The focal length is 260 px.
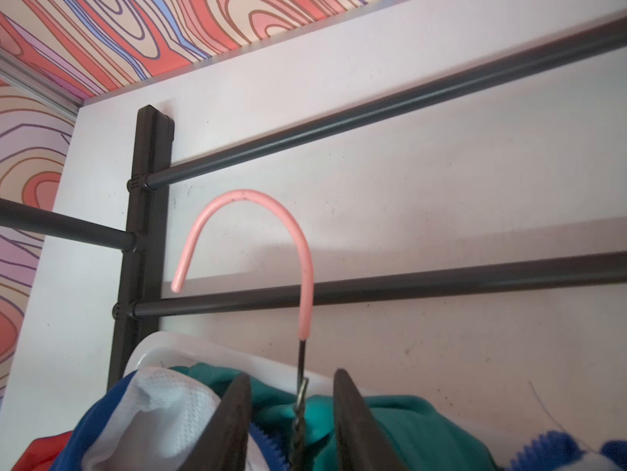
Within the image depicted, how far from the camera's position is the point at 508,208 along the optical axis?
23.6 cm

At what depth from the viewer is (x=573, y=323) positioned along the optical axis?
0.682ft

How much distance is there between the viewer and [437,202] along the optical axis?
25.5 cm

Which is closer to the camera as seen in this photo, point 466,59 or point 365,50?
point 466,59

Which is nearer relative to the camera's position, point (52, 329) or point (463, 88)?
point (463, 88)

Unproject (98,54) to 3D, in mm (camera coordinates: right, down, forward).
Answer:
(-376, -294, 430)

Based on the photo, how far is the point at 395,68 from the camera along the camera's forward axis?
0.301 m

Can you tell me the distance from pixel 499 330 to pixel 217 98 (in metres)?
0.422

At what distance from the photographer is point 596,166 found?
0.225 m

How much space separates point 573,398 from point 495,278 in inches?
3.59

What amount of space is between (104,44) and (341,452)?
1.981 ft

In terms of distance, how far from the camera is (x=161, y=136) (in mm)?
377

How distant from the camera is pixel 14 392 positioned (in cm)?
38.8

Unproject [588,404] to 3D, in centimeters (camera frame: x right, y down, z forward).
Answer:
(18.8, 10.8, 19.6)

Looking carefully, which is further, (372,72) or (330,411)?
(372,72)

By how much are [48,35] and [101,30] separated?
10.2cm

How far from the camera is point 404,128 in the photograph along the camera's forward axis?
27.9 cm
